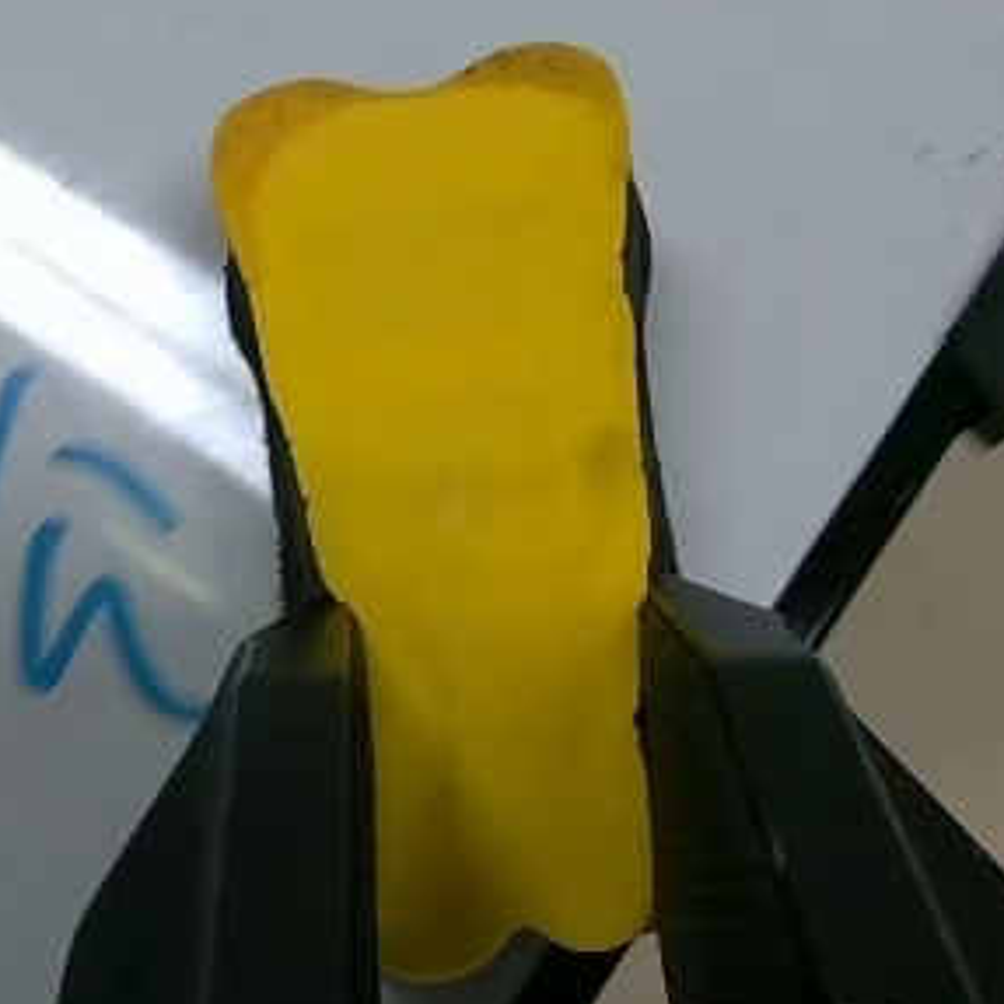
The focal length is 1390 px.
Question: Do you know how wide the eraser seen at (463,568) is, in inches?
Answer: 1.1 in

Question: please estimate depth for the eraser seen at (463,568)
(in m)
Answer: 0.102 m

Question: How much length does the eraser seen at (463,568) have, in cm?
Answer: 6.5 cm

